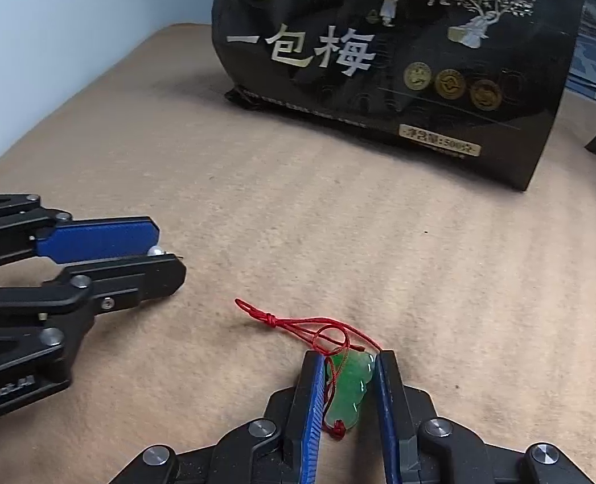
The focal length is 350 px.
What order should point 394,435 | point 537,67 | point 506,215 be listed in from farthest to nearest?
point 506,215 → point 537,67 → point 394,435

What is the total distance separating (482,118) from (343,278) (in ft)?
0.359

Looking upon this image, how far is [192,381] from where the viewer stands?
121 mm

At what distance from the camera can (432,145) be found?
0.591ft

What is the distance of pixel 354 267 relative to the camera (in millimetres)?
146

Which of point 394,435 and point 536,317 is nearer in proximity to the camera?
point 394,435

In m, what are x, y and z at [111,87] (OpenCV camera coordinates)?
(-0.228, -0.186, 0.348)

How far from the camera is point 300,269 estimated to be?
5.85 inches

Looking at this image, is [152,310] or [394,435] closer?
[394,435]

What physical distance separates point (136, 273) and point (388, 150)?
15.2 centimetres

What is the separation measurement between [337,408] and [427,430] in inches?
1.67

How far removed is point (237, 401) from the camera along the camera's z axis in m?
0.114

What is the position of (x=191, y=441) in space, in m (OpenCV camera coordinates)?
(-0.040, 0.069, 0.105)

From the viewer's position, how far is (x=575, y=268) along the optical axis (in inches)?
5.10

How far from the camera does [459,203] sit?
165 mm

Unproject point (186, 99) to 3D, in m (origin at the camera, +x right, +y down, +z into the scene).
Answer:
(-0.101, -0.126, 0.281)

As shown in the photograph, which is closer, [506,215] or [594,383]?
[594,383]

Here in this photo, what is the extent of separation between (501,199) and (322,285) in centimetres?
10.9

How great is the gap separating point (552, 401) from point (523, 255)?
0.234 ft

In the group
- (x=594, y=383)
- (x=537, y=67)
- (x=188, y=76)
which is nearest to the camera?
(x=594, y=383)

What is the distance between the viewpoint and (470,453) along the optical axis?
60mm

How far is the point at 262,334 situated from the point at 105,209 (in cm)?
13.7

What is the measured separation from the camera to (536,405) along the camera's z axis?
0.094 metres
